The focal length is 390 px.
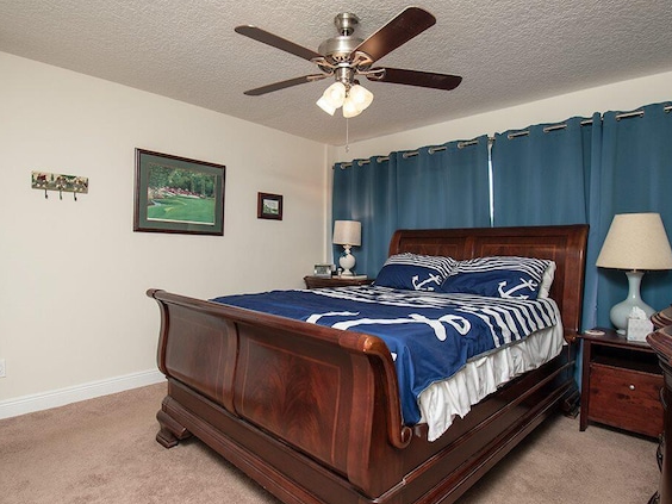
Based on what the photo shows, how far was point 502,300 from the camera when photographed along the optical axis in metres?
2.56

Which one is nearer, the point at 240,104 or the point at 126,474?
the point at 126,474

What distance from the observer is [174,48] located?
248 cm

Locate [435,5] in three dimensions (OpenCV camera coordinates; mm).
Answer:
(506, -1262, 2065)

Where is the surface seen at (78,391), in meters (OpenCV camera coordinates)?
(-1.92, 1.04, 2.82)

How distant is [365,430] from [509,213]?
8.87 feet

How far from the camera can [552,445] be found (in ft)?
7.81

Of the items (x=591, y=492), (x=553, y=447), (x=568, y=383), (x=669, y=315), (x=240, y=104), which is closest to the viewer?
(x=669, y=315)

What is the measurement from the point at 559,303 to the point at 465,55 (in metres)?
1.90

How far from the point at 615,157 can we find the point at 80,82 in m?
3.92

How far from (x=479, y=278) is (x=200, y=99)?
2708mm

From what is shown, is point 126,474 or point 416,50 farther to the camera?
point 416,50

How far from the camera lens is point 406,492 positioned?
1.43 meters

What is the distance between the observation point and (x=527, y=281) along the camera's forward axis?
8.97 feet

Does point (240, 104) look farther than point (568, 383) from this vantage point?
Yes

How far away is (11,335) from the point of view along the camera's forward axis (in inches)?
101

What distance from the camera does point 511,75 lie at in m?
2.89

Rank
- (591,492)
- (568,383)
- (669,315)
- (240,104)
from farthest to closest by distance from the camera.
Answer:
(240,104), (568,383), (591,492), (669,315)

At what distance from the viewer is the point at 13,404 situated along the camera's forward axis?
8.31 ft

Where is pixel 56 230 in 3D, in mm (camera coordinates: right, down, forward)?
(-2016, -153, 2752)

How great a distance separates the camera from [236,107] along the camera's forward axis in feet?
11.7

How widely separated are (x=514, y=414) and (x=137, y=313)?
9.27 feet

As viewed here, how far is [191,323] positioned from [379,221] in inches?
104
